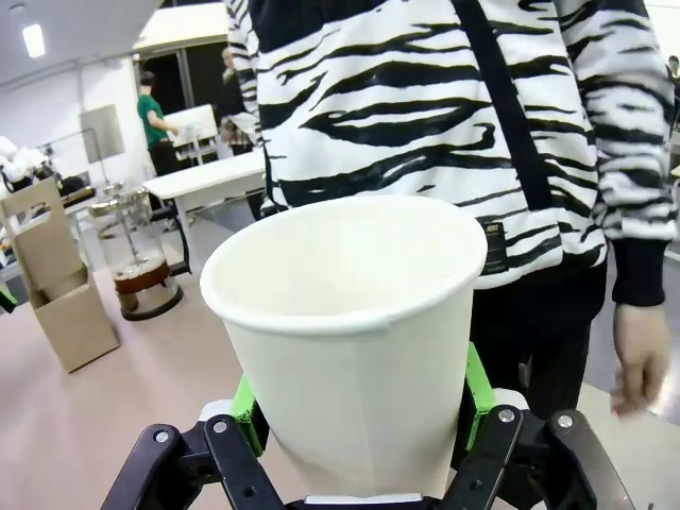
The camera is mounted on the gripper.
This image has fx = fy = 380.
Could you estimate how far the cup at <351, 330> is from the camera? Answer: 75 mm
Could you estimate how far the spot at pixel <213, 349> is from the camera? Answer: 399 mm
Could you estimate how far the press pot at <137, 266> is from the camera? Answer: 468 mm
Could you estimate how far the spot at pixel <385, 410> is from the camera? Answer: 89 mm
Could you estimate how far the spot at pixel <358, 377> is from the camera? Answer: 82 mm
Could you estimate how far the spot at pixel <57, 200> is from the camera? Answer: 408 mm
